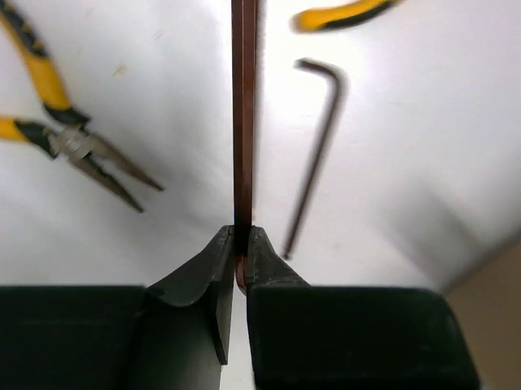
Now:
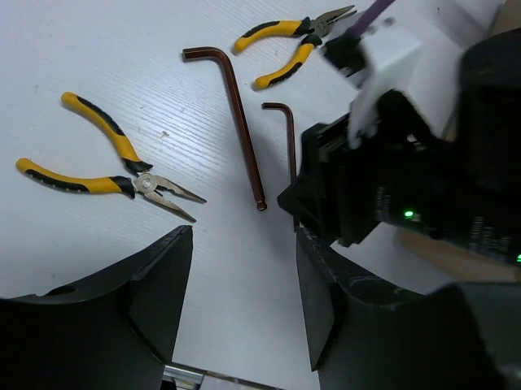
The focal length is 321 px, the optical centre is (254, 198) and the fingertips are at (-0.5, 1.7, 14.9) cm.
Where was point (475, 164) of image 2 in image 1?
out of view
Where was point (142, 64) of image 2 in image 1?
out of view
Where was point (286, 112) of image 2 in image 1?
[334, 83]
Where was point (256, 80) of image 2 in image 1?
[299, 15]
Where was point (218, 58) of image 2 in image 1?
out of view
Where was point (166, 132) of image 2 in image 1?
[124, 66]
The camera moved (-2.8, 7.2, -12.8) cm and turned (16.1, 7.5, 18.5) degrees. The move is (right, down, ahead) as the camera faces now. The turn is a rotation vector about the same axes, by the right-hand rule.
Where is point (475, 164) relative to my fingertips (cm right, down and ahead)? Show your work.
Same point in image 1: out of view, so can't triangulate
Depth ≈ 14.4 cm
Right of the camera ≈ 10.1 cm
Down from the camera ≈ -1.5 cm
Offset = (right, down, depth) − fingertips = (10.1, -1.5, 14.4) − (-0.5, 1.7, 14.9) = (10.6, -3.2, -0.5) cm
Between the fingers? no
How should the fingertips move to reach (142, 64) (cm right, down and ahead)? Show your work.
Same point in image 1: out of view, so can't triangulate
Depth ≈ 30.7 cm
Right of the camera ≈ -10.9 cm
Down from the camera ≈ -12.9 cm
Offset = (right, down, depth) − fingertips = (-10.9, -12.9, 30.7) − (-0.5, 1.7, 14.9) = (-10.4, -14.6, 15.8) cm
Between the fingers? no
